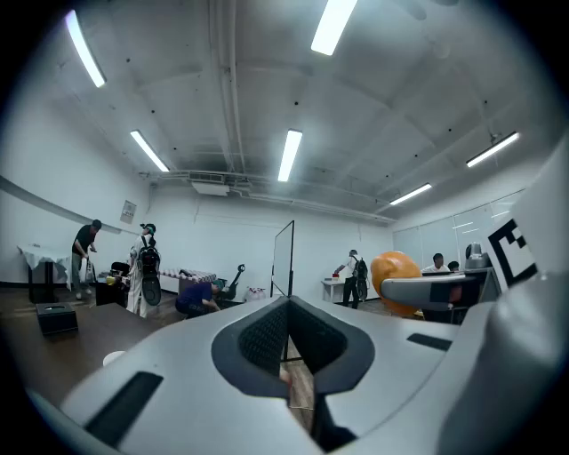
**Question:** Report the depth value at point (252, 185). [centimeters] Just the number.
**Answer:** 406.9

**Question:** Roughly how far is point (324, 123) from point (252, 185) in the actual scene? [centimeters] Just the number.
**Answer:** 267.3

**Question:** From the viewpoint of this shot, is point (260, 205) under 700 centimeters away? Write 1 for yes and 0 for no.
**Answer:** 1

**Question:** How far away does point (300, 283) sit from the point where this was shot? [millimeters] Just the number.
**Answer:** 3899

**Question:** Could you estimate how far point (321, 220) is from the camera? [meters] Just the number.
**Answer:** 4.457

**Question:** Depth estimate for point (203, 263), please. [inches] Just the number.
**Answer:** 135.4

